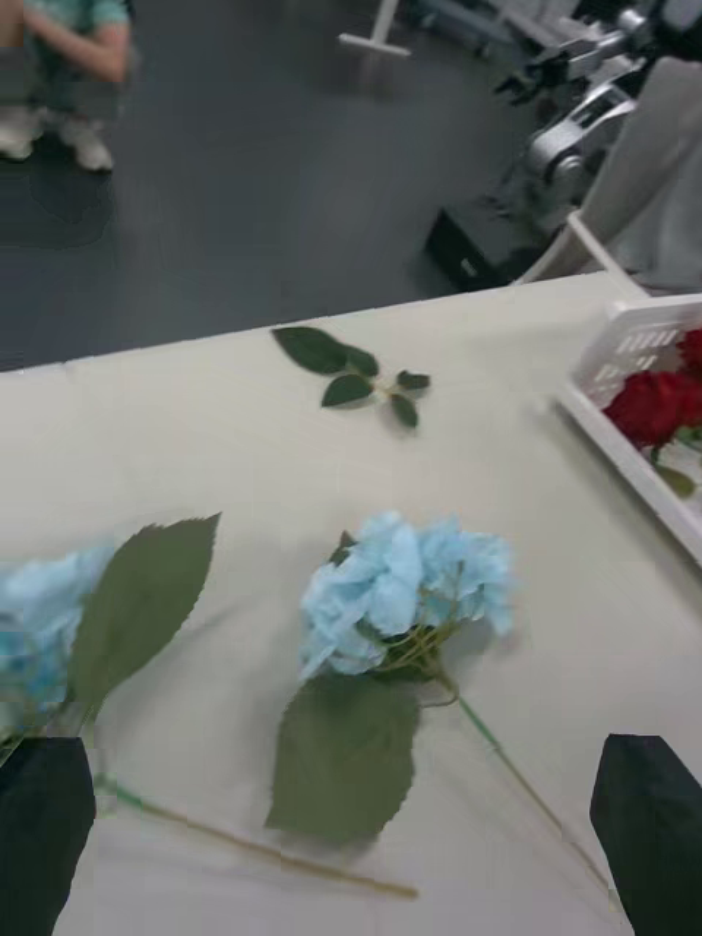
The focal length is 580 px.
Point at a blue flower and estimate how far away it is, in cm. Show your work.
Location: (40, 616)
Endpoints: (57, 560), (57, 705)
Span in pixels = 705 − 560 = 145 px
Physical span ≈ 6.6 cm
Distance = focal length × physical span ÷ span in pixels = 580 × 6.6 ÷ 145 = 26.4 cm
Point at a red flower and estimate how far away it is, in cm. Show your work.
Location: (647, 407)
Endpoints: (653, 373), (653, 445)
Span in pixels = 445 − 373 = 72 px
Physical span ≈ 7.3 cm
Distance = focal length × physical span ÷ span in pixels = 580 × 7.3 ÷ 72 = 58.8 cm
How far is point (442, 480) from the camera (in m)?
0.496
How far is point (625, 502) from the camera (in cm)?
56.8
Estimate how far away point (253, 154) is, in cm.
239.5
